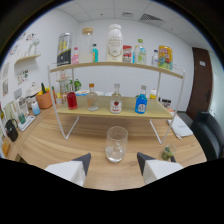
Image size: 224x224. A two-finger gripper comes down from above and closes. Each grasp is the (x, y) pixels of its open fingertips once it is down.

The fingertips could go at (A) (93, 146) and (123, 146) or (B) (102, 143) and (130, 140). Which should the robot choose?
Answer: B

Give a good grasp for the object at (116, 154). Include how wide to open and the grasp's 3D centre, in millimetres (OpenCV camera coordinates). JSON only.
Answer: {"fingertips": [[103, 139], [130, 141]], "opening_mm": 83, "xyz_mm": [15, 86, 262]}

